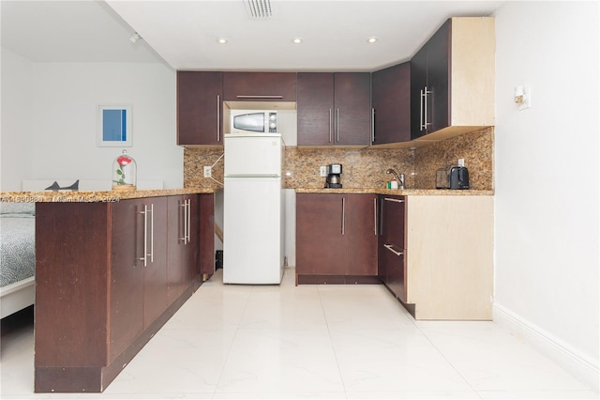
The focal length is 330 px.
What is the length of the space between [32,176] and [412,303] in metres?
4.18

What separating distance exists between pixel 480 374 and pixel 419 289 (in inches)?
27.8

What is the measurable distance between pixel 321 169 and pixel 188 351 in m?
2.35

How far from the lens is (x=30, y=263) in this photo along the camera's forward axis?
1.82 metres

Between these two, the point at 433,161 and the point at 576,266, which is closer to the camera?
the point at 576,266

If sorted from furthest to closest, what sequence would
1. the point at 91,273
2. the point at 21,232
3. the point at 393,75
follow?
the point at 393,75, the point at 21,232, the point at 91,273

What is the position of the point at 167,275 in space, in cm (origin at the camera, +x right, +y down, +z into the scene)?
(-85, 48, 208)

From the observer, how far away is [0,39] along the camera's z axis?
321cm

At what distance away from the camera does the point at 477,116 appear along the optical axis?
217cm

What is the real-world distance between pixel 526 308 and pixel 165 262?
214 centimetres

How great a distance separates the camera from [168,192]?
2074 mm

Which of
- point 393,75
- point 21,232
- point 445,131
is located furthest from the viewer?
point 393,75

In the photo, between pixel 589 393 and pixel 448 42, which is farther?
pixel 448 42

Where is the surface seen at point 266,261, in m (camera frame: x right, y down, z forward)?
(-0.30, 0.56, 2.98)

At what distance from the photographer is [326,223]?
9.73 ft

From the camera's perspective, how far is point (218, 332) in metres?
1.95

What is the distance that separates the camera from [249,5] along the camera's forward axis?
2082 millimetres

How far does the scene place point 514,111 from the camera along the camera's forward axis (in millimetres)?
1942

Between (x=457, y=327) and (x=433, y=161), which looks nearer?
(x=457, y=327)

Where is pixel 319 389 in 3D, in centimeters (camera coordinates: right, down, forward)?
(8, 80, 137)

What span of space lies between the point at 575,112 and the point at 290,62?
2222 millimetres

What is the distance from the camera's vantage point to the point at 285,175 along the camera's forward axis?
11.6ft

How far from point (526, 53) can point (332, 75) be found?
1726 millimetres
